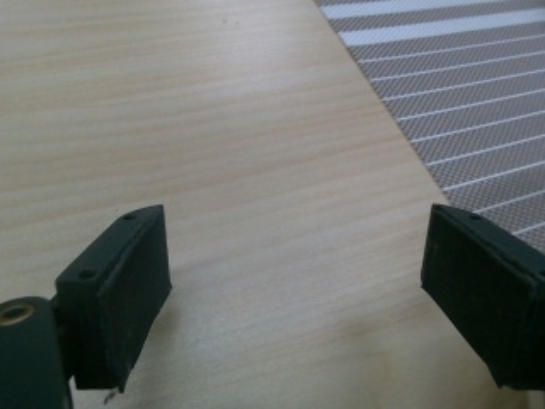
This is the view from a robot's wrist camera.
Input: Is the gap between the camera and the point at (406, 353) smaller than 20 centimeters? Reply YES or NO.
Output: YES
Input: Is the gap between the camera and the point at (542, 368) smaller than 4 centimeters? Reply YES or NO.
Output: NO
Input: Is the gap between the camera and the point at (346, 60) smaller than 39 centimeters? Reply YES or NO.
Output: YES
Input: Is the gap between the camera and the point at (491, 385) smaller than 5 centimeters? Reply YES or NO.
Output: NO
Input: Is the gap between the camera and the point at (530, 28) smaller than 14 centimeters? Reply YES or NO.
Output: NO
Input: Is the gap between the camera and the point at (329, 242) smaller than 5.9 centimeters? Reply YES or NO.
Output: NO
